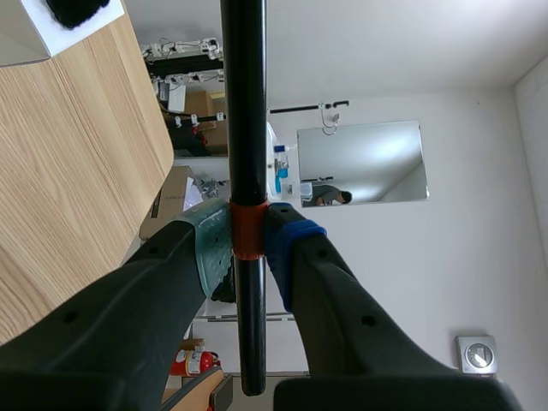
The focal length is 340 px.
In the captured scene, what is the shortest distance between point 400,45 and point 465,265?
160.9 centimetres

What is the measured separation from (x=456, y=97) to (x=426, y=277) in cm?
142.0

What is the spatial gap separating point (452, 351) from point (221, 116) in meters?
2.25

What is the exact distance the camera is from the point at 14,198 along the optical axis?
30.8 centimetres

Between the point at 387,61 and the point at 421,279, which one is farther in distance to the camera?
the point at 421,279

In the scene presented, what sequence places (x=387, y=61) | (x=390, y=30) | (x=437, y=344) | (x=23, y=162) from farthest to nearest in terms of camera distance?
(x=437, y=344) > (x=387, y=61) > (x=390, y=30) > (x=23, y=162)

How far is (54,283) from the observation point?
0.35 meters

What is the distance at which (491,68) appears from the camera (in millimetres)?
2320

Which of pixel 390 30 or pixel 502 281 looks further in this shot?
pixel 502 281

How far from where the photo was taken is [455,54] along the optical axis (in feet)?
7.01

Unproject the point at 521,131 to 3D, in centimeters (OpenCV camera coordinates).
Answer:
(183.5, -54.5, 250.2)

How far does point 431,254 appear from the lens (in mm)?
2490

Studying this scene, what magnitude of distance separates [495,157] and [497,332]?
1.29m

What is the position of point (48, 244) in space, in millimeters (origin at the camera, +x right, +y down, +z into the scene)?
(-240, 43, 344)

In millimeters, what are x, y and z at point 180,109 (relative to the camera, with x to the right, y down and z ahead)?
(-626, -596, 2112)

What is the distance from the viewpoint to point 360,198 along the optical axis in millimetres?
2633

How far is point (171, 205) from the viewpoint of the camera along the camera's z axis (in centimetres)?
205.5

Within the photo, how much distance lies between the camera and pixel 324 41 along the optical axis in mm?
1971

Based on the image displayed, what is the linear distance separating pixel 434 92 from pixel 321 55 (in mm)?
1085

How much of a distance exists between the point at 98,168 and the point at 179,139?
1987mm

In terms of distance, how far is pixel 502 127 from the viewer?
2542mm

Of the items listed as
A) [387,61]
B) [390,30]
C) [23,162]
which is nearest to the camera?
[23,162]

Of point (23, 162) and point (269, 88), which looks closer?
point (23, 162)
